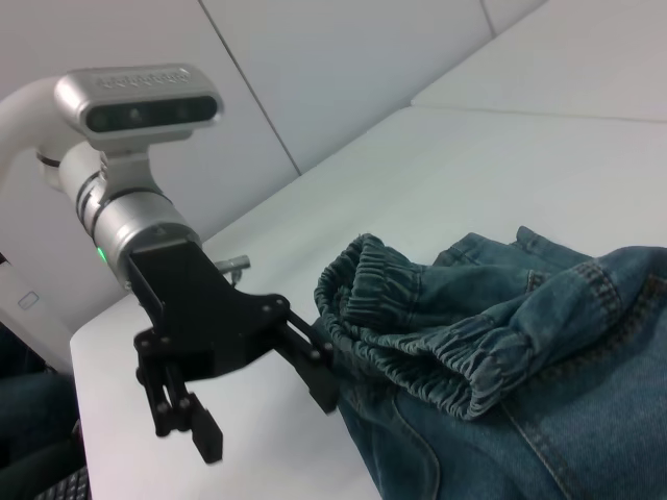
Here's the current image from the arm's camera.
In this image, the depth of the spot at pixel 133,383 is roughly 66 centimetres.
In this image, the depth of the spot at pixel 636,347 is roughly 36 centimetres.
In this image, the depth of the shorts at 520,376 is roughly 37 centimetres.
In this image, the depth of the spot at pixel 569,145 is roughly 62 centimetres.
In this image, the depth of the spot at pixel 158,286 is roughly 39 centimetres.
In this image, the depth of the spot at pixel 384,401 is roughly 42 centimetres.
